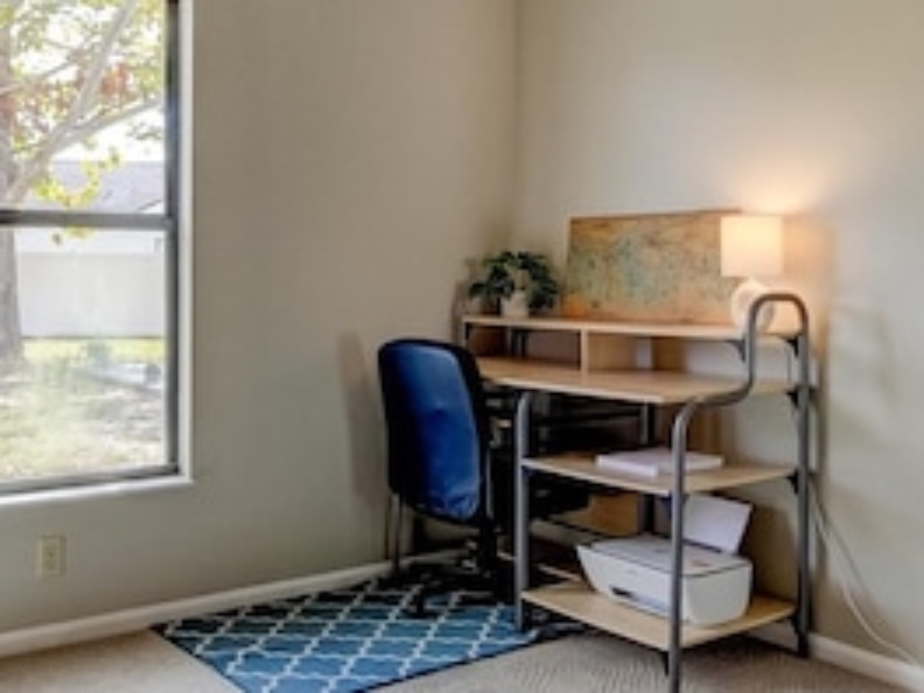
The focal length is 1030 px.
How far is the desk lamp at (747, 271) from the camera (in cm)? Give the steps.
Endpoints: (739, 212), (739, 330)
True span ≈ 35.8 cm
Span in the image = 330 − 212 = 118 px
Depth = focal length × true span / span in the image = 1030 × 35.8 / 118 = 312.5 cm
